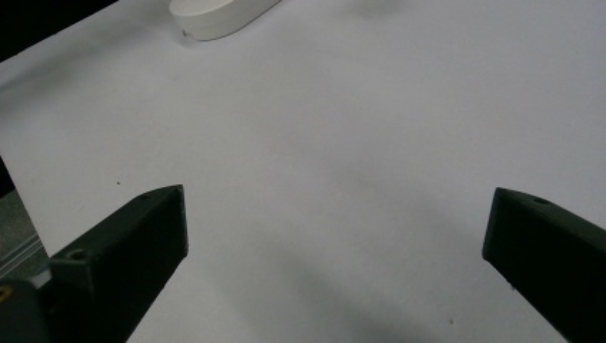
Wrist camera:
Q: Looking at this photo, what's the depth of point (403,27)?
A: Looks like 0.261 m.
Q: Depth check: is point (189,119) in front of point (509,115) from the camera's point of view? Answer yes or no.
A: no
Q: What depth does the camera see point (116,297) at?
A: 0.064 m from the camera.
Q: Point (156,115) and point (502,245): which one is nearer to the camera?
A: It's point (502,245).
